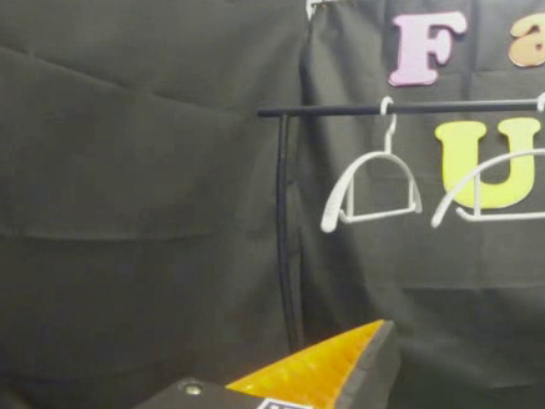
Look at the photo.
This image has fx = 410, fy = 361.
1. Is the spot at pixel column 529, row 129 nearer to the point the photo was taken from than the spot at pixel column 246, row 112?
yes
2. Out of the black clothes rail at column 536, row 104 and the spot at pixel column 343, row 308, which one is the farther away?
the spot at pixel column 343, row 308
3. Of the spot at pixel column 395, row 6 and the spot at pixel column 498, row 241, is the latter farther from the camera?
no
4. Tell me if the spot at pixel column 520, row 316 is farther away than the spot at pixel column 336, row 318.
no
